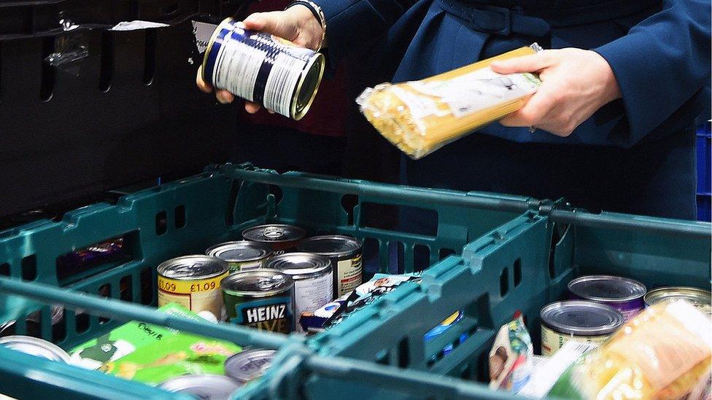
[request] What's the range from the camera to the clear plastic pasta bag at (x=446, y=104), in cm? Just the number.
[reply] 141.2
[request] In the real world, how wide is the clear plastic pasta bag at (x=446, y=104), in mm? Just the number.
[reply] 69
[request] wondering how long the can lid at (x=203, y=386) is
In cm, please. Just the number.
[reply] 7.5
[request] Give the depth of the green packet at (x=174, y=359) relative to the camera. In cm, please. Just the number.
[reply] 142.2
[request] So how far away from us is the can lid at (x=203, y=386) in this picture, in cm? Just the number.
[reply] 131.7
